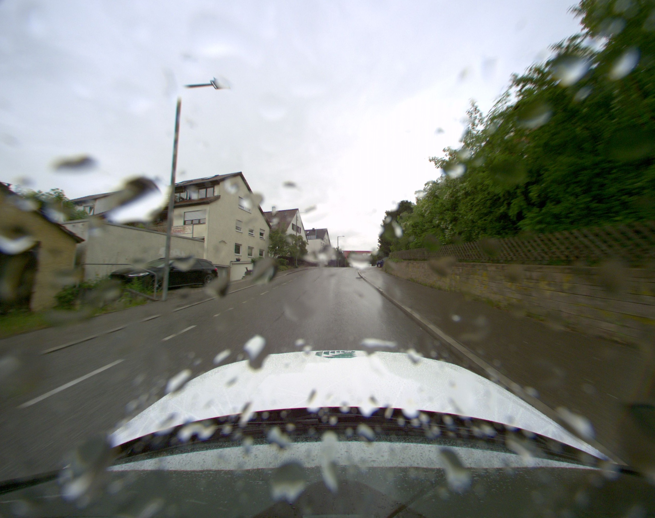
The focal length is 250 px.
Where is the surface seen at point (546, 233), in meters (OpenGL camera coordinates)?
(4.64, 0.51, -5.30)

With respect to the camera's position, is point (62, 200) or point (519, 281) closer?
point (519, 281)

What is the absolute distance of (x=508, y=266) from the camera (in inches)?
250

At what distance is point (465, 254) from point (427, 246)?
180 inches

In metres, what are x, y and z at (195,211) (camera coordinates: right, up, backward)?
(-13.25, 4.42, -23.78)

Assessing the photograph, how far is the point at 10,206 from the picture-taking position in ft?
24.9

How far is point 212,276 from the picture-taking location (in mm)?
13063

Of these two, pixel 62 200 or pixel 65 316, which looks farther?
pixel 62 200

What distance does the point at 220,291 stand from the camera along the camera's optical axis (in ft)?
36.4

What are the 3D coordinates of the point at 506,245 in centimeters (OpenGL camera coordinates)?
(464, 31, -652)

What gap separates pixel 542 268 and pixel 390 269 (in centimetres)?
1605

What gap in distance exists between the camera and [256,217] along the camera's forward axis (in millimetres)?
30973

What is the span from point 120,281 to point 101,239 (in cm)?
228

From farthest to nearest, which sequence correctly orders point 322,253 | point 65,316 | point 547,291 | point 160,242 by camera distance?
point 322,253
point 160,242
point 65,316
point 547,291

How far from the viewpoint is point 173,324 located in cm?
580

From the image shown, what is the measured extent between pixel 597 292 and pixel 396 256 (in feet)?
48.1

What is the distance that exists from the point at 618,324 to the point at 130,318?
390 inches

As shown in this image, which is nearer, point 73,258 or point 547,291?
point 547,291

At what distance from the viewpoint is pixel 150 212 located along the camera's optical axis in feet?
83.5

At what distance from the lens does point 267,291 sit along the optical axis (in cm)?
1150

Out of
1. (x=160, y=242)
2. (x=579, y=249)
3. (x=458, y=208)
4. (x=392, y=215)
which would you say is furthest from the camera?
(x=392, y=215)

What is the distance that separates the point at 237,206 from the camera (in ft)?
89.8

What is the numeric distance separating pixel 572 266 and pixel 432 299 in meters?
3.93
